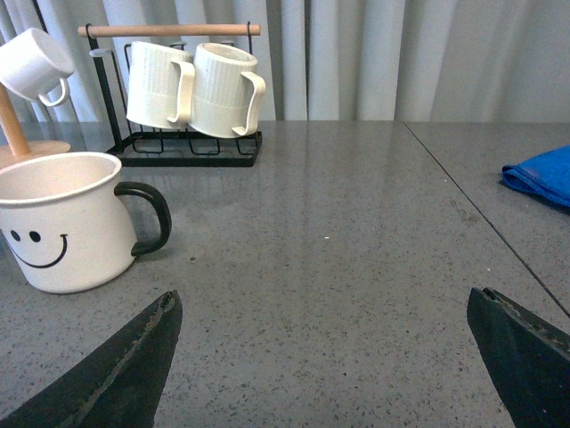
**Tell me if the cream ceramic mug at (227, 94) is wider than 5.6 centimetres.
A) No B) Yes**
B

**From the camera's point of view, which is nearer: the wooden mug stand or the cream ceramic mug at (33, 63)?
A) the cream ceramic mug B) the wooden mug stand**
A

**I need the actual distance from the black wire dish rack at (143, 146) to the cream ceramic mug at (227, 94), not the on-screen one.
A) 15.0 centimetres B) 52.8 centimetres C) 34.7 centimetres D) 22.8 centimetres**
D

